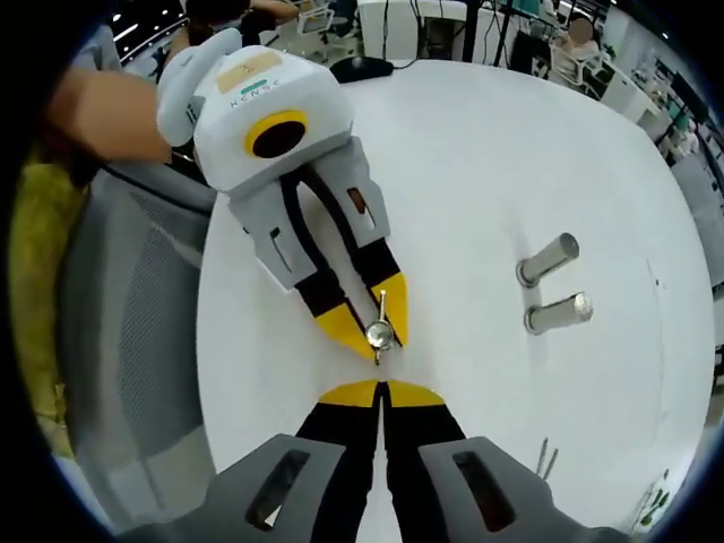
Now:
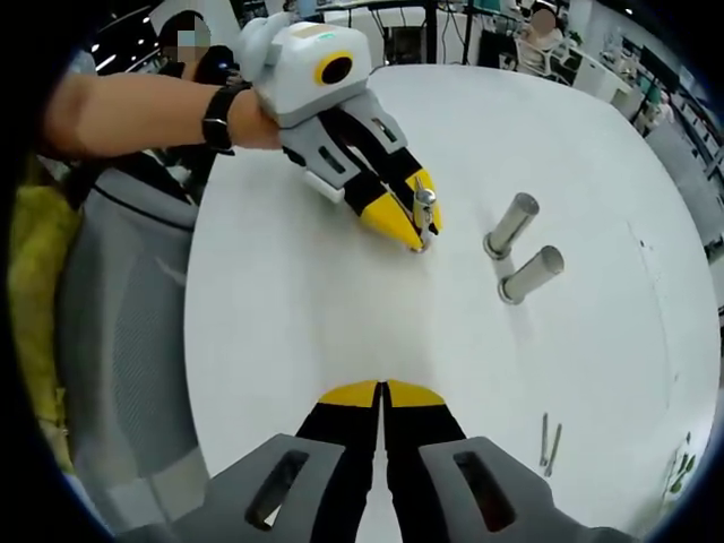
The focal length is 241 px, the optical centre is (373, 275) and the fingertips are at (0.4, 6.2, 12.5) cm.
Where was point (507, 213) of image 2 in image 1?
[546, 249]
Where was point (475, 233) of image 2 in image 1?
[509, 257]
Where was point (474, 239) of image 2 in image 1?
[507, 264]
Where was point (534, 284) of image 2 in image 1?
[561, 323]
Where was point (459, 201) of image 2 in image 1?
[496, 222]
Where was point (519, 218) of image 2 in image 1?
[558, 259]
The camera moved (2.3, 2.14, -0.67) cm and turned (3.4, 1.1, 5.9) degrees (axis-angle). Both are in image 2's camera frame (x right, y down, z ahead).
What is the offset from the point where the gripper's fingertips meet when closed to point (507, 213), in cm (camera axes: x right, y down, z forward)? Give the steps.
Same point in image 1: (546, 249)
Lens distortion: large, but it mostly cancels out here
Without the rotation = (546, 249) rotated by (-3.4, -1.1, -5.9) degrees = (535, 247)
Disparity in y = 247 - 213 = 34 px
Pixels from centre = 247 - 275 = -28 px
Depth = (focal length × move down - pixels from centre × move ahead) / disparity = (241 × 2.14 - (-28) × (-0.67)) / 34 = (515.74 - 18.76) / 34 = 496.98 / 34 = 14.6 cm
Right of the camera ≈ 9.4 cm
Down from the camera ≈ -4.3 cm
From the fingertips = (right, down, depth) - fingertips = (9.4, -4.3, 14.6) - (0.4, 6.2, 12.5) = (9.0, -10.5, 2.1) cm
Would the fingertips close on that exact spot? no
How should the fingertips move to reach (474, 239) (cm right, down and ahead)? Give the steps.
Same point in image 1: (507, 264)
Lens distortion: too large to triangulate
Estimated depth ≈ 19.2 cm
Right of the camera ≈ 8.7 cm
Down from the camera ≈ -3.1 cm
From the fingertips = (right, down, depth) - fingertips = (8.7, -3.1, 19.2) - (0.4, 6.2, 12.5) = (8.3, -9.3, 6.7) cm
Would the fingertips close on that exact spot? no
